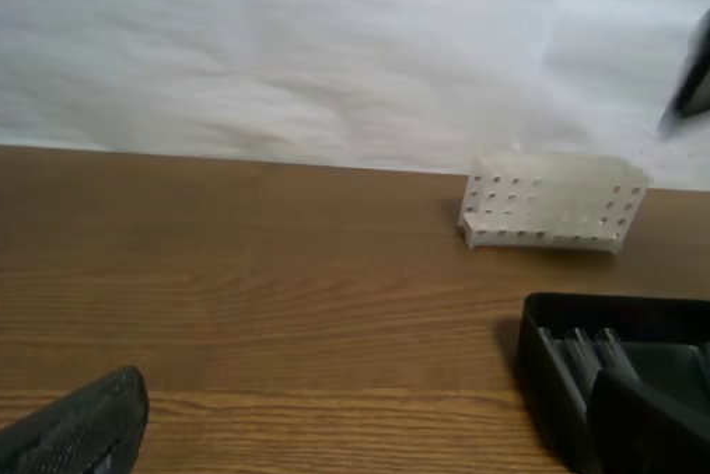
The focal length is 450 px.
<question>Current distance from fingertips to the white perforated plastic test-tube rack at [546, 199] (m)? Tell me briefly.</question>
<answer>0.428 metres from the fingertips.</answer>
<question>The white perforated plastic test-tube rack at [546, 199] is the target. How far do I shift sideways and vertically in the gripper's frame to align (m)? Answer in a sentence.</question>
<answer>You'd move 0.180 metres to the right and 0.109 metres down.</answer>
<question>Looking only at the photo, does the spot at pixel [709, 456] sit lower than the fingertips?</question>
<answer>Yes.</answer>
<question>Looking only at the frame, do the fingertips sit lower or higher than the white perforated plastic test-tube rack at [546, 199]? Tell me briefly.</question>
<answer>The fingertips are lower in the frame.</answer>
